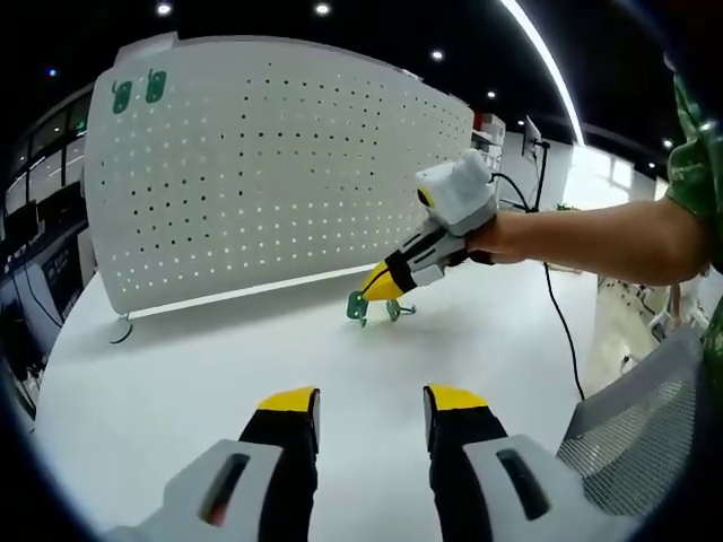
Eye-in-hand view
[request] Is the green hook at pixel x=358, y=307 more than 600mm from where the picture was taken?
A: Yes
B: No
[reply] B
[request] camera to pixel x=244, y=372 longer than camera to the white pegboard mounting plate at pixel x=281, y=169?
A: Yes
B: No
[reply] B
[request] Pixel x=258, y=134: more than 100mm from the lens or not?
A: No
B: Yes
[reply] B
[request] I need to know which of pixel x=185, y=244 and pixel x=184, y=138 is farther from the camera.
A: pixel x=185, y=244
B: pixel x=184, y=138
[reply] A
